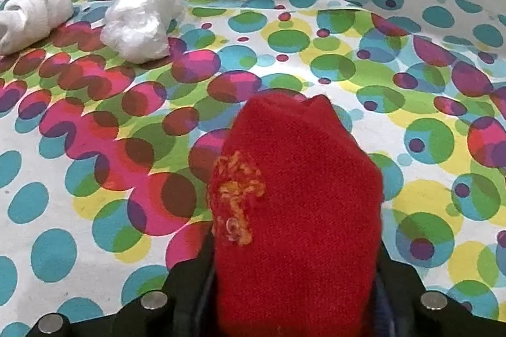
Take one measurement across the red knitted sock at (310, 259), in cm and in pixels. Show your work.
Actual size ≈ 4.1 cm
Endpoints: (213, 243), (376, 271)
Apparent size = √((376 − 213)² + (271 − 243)²) = 165 px
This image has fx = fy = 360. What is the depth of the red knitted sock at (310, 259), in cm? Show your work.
Distance = focal length × actual size ÷ apparent size = 360 × 4.1 ÷ 165 = 8.9 cm
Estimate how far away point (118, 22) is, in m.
0.179
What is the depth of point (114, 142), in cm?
15.7
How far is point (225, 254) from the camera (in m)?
0.083
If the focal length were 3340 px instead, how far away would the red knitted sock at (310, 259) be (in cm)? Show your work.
Distance = focal length × actual size ÷ apparent size = 3340 × 4.1 ÷ 165 = 83.0 cm
